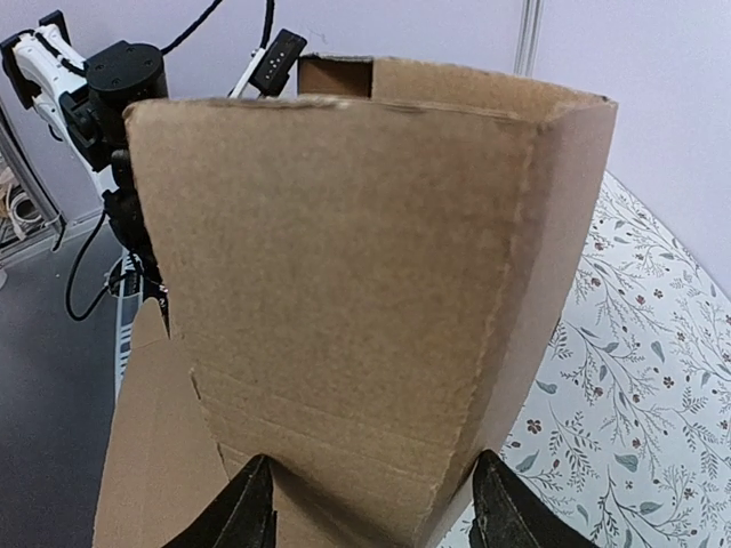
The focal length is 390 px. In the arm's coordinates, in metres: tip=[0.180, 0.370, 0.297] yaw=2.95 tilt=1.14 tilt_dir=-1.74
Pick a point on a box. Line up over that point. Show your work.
Box: at (369, 239)
Going straight down, the gripper lands at: (371, 472)
Gap right in the picture ≈ 0.004 m
Gap up in the picture ≈ 0.018 m
Picture right, in the arm's axes = (cos(yaw), sin(yaw)) = (cos(2.95), sin(2.95)) = (-0.982, 0.190)
Picture up, in the arm's axes = (-sin(yaw), cos(yaw)) = (-0.190, -0.982)
Move = gap right × picture right + gap up × picture up = 0.004 × (-0.982, 0.190) + 0.018 × (-0.190, -0.982) = (-0.007, -0.017) m
New position = tip + move = (0.180, 0.370) + (-0.007, -0.017) = (0.173, 0.353) m
Length of the move = √((-0.007)² + (-0.017)²) = 0.018 m
Lined up to begin with (within 0.02 m)? 0.018 < 0.02, so yes
